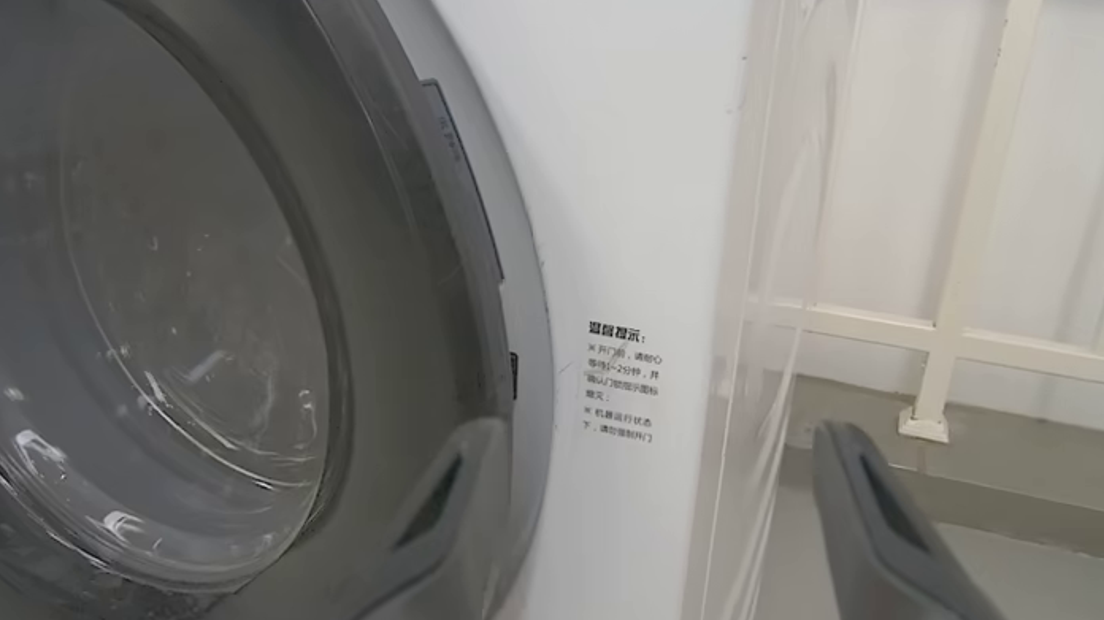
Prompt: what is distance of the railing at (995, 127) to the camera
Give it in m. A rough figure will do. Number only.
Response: 0.95

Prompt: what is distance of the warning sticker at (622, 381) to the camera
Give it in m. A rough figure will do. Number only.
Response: 0.30

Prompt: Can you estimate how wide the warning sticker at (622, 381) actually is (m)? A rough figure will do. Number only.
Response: 0.03

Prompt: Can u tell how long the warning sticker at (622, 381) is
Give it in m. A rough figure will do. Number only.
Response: 0.05

